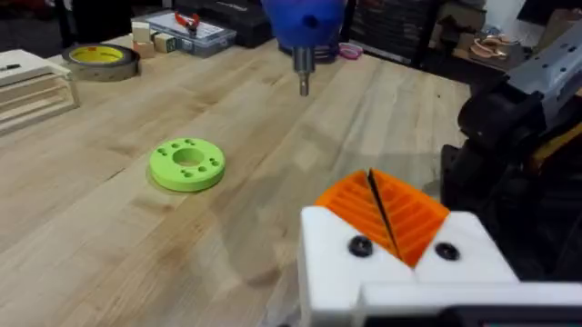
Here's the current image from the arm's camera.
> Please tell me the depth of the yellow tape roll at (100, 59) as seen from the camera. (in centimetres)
58.5 centimetres
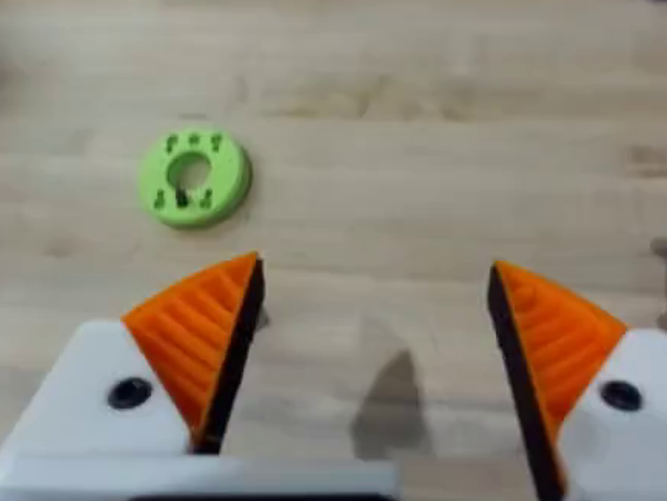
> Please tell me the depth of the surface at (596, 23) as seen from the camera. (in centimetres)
45.4 centimetres
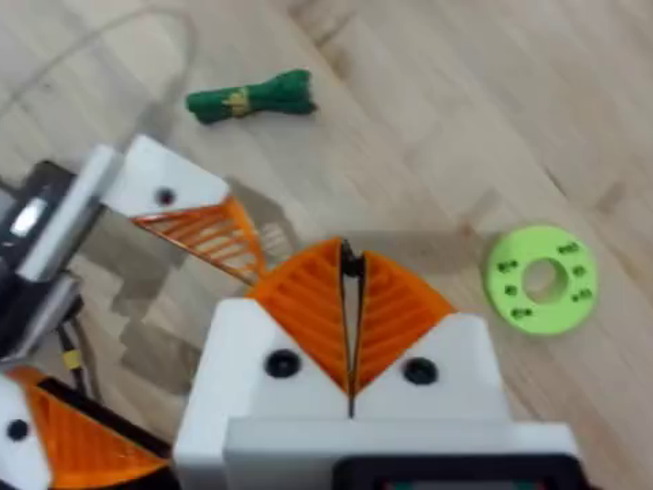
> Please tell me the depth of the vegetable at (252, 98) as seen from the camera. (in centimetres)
39.7 centimetres
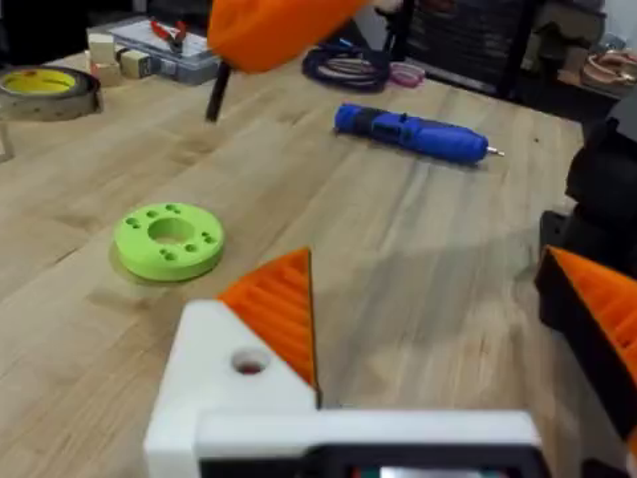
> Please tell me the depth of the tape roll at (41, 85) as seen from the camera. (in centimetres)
58.9 centimetres
